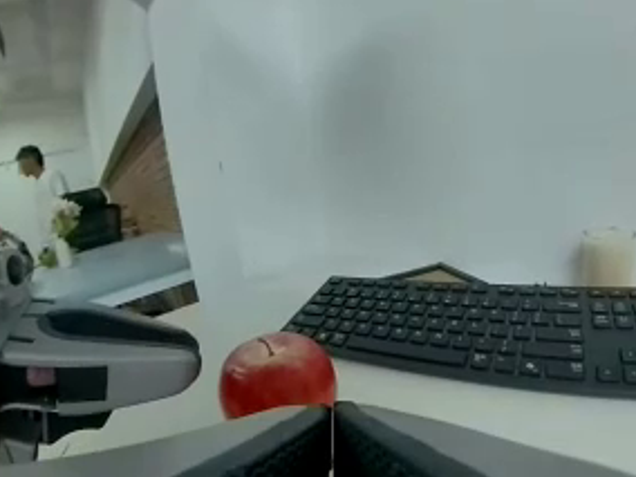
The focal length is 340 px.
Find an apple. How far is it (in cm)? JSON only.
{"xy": [274, 372], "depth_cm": 20.0}
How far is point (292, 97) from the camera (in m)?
0.654
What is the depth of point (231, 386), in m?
0.201
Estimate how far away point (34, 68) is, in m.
3.566
